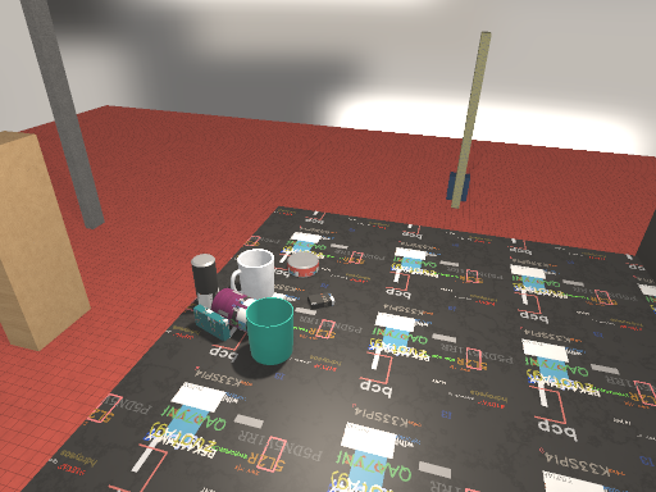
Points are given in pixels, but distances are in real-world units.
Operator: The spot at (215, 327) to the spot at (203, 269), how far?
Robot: Roughly 13 centimetres.
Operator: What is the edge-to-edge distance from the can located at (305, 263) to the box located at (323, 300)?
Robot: Roughly 10 centimetres.
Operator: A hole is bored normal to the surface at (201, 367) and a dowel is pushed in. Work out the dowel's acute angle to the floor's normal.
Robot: Roughly 0 degrees.
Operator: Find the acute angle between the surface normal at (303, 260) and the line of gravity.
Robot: Roughly 2 degrees.
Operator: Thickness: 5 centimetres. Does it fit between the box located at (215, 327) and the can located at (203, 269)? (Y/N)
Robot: N.
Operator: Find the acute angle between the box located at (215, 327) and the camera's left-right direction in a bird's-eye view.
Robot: Roughly 35 degrees.
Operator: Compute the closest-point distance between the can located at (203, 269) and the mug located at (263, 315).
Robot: Roughly 15 centimetres.
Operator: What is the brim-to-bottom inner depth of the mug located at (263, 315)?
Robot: Roughly 10 centimetres.
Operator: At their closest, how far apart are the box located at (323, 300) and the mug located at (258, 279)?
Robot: Roughly 9 centimetres.
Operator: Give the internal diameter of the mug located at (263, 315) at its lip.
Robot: Roughly 9 centimetres.
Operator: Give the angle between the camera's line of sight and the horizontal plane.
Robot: Roughly 30 degrees.
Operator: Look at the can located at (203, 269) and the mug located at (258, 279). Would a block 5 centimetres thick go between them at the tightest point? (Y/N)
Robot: N.
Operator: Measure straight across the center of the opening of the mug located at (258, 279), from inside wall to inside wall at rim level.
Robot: Roughly 8 centimetres.
